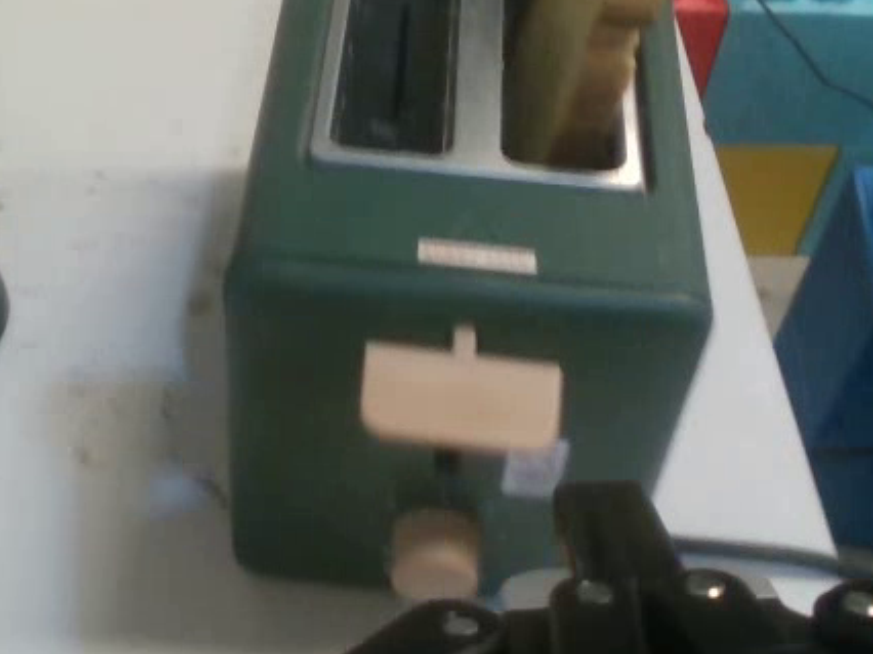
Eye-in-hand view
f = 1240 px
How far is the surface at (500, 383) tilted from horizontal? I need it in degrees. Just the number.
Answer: 5
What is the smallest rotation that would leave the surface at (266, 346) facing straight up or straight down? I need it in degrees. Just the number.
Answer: 90
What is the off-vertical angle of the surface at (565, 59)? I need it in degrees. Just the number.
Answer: 11
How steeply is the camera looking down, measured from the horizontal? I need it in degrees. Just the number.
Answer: 47
